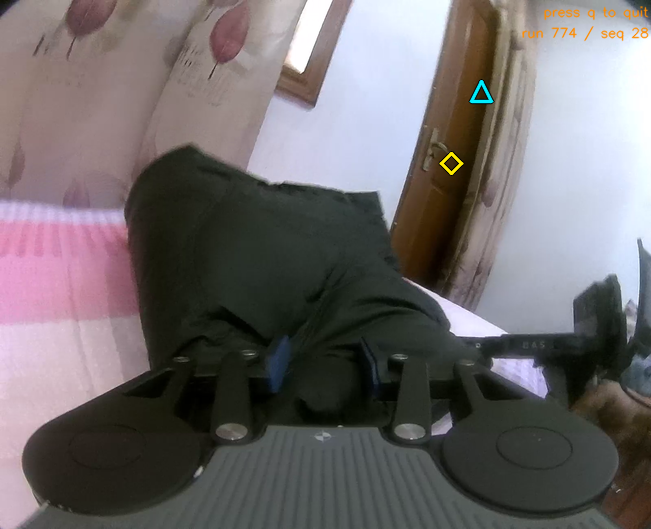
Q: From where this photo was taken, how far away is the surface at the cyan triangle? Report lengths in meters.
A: about 1.207 metres
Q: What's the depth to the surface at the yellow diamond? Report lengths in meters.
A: about 1.217 metres
